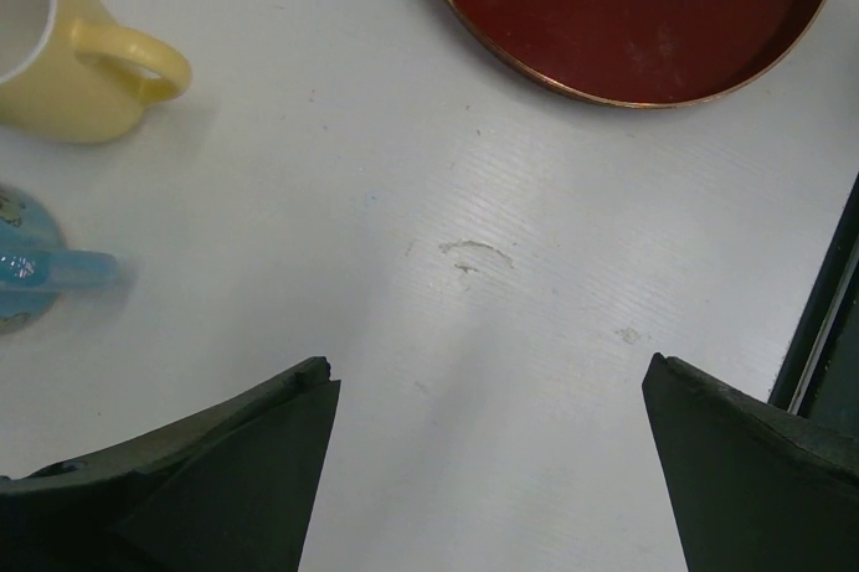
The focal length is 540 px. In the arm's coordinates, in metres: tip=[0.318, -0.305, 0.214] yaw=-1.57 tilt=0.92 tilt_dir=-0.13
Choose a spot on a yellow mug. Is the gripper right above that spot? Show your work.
Yellow mug: pixel (62, 86)
Spot straight below the gripper: (442, 348)
Offset right in the picture: about -0.170 m
Offset up in the picture: about 0.118 m
Picture right, in the arm's axes = (cos(yaw), sin(yaw)) = (cos(-1.57), sin(-1.57)) = (0.001, -1.000)
Picture up, in the arm's axes = (-sin(yaw), cos(yaw)) = (1.000, 0.001)
Move = offset right * picture right + offset up * picture up = -0.170 * (0.001, -1.000) + 0.118 * (1.000, 0.001) = (0.118, 0.170) m
Goal = tip + move = (0.318, -0.305) + (0.118, 0.170) = (0.436, -0.135) m
Length of the move = sqrt(0.118^2 + 0.170^2) = 0.207 m
Lined up (within 0.02 m)? 0.207 >= 0.02, so no
